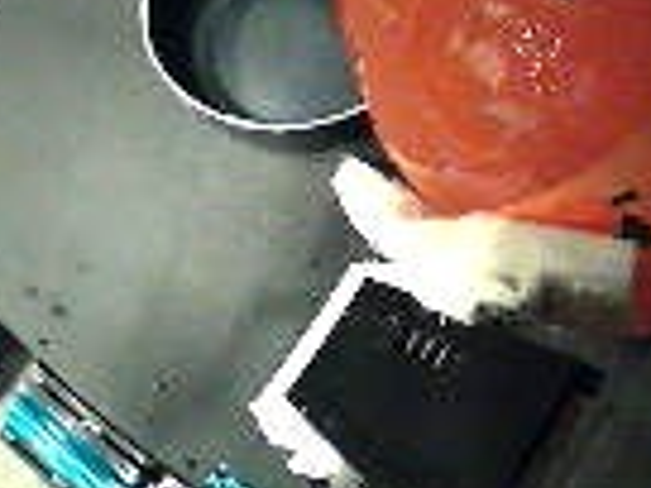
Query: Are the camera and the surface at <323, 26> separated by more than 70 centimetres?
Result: No
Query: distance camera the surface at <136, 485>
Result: Depth: 41.5 centimetres.
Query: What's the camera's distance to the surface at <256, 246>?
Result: Maybe 31.2 centimetres.
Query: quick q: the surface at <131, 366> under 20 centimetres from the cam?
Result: No
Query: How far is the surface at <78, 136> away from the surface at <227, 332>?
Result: Roughly 25.0 centimetres in a straight line.
